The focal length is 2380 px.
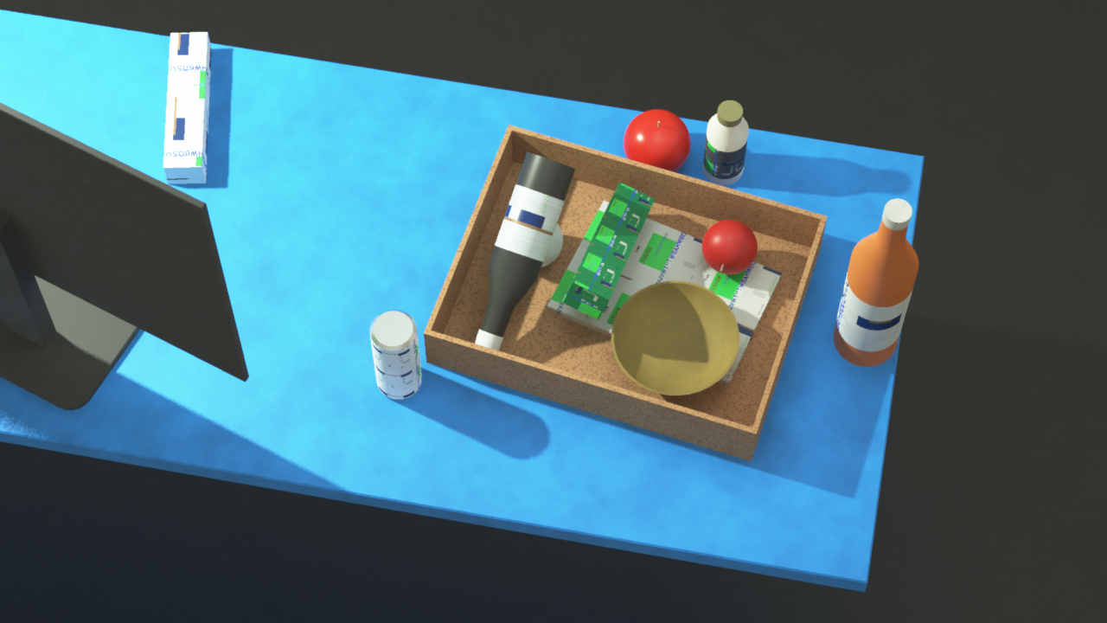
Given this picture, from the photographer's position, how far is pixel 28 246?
2638 millimetres

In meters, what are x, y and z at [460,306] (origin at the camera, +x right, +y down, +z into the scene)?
(-0.111, -0.006, 2.849)

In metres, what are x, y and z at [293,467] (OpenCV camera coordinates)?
(-0.300, 0.180, 2.754)

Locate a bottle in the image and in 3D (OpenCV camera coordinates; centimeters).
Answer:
[726,144], at (20.6, -19.9, 285.1)

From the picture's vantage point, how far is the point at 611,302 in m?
2.840

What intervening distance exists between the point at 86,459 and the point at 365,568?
1.454ft

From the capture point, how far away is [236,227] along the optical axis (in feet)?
9.524

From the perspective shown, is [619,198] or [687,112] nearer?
[619,198]

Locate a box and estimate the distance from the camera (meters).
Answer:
[188, 108], 2.935 meters

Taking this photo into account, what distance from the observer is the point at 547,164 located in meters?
2.759

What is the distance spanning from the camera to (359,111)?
9.781 ft

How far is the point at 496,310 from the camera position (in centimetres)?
277.9

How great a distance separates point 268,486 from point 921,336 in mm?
1192

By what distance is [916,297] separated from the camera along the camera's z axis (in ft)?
11.764

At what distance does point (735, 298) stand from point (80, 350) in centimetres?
77.8

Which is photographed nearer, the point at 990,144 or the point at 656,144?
the point at 656,144

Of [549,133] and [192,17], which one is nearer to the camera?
[549,133]

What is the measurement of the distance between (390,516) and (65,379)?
2.427ft

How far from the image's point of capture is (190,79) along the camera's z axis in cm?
295.5
